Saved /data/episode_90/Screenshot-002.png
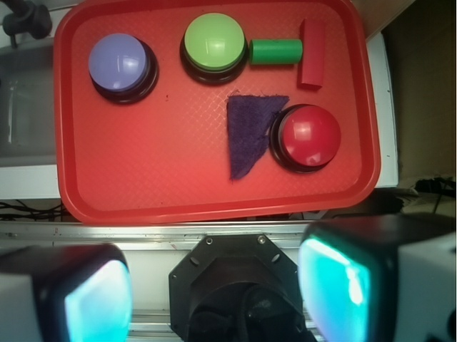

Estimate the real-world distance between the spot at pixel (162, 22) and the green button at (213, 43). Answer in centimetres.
9.5 cm.
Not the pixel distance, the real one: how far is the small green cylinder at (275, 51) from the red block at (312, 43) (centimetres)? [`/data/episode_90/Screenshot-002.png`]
5.5 cm.
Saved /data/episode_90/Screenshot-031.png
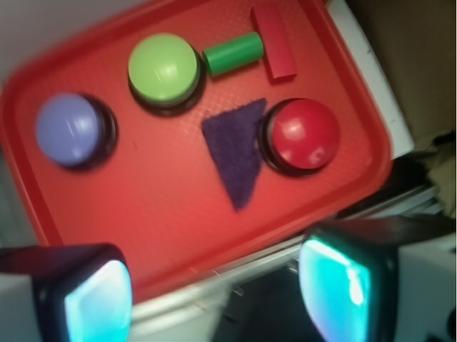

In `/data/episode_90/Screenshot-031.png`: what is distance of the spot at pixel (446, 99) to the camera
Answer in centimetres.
22.0 cm.
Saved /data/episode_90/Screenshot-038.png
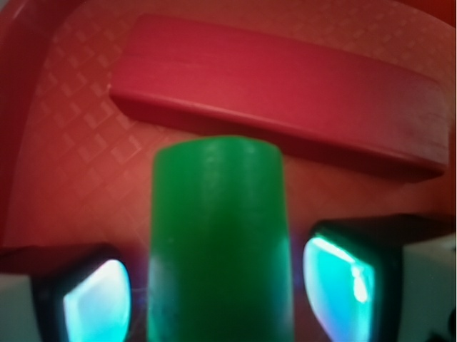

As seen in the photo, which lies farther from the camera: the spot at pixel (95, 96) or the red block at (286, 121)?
The spot at pixel (95, 96).
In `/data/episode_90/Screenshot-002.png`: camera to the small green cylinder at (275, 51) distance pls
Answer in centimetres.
28.6 cm.
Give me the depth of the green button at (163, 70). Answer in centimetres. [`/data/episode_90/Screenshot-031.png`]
23.8 cm.
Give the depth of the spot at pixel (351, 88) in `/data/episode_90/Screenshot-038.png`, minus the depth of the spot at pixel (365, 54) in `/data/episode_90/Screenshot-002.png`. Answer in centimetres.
-23.9 cm.
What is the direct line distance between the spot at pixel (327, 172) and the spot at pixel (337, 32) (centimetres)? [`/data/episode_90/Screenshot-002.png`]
19.9 cm.
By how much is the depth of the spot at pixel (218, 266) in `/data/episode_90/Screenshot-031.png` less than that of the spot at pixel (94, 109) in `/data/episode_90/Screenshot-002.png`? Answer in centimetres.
4.9 cm.
